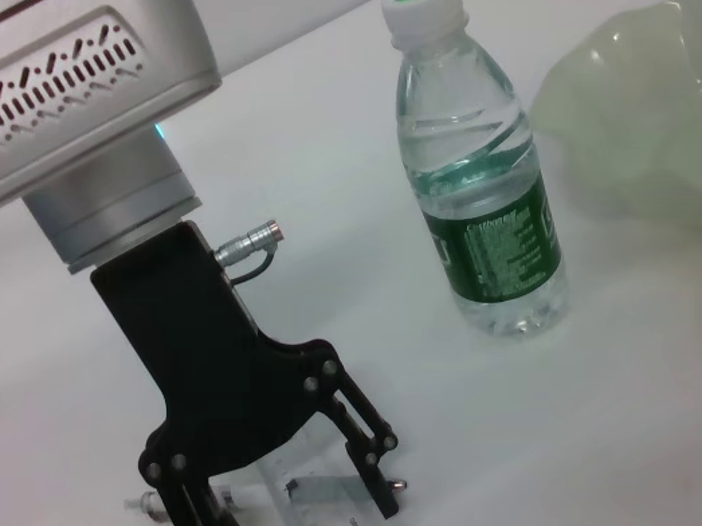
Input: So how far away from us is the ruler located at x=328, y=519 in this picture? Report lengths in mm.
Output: 367
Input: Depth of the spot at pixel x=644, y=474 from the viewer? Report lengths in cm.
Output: 32.8
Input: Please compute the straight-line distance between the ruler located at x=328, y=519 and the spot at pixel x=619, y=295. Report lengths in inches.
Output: 7.2
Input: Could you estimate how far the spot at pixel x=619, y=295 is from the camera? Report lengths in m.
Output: 0.409
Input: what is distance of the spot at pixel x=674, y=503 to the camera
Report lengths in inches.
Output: 12.3
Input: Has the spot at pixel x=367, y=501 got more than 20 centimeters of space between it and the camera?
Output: yes
